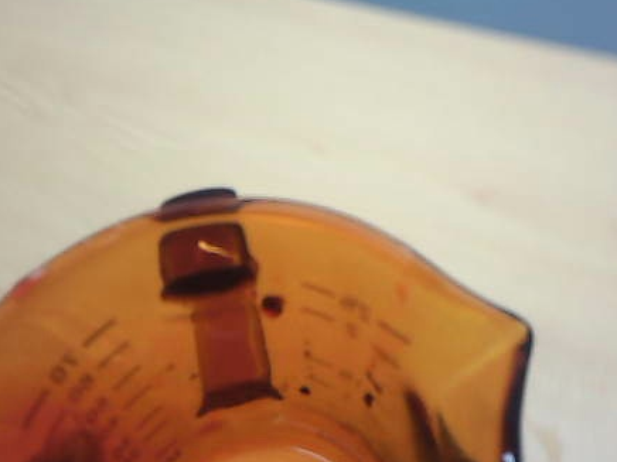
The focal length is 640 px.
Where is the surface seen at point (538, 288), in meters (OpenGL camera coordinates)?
(0.104, -0.026, -0.292)

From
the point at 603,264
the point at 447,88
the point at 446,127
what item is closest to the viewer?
the point at 603,264

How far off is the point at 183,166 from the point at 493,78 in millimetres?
225

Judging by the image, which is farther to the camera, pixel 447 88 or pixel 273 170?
pixel 447 88

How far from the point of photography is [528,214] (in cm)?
33.1

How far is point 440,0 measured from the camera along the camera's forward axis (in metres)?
0.48

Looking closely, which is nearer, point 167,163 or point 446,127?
point 167,163

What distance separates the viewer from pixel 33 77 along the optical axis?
15.99 inches

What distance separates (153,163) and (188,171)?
21 millimetres

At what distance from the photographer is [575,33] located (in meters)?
0.46

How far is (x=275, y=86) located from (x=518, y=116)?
15.6cm

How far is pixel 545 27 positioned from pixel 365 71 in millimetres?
144

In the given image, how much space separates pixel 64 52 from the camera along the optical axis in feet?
1.42

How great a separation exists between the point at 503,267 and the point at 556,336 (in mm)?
42

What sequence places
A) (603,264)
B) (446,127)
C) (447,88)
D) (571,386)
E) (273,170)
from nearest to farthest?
(571,386) → (603,264) → (273,170) → (446,127) → (447,88)

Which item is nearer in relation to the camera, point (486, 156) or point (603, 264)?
point (603, 264)

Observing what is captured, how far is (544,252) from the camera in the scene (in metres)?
0.31

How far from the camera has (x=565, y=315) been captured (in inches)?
11.06

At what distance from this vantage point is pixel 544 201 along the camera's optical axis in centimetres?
33.9

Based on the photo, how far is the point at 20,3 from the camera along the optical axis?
483mm

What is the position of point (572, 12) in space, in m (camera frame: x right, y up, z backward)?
(0.189, 0.157, -0.450)

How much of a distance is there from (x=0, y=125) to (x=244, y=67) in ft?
0.50

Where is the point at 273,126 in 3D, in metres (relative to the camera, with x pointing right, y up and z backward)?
(-0.021, 0.062, -0.379)
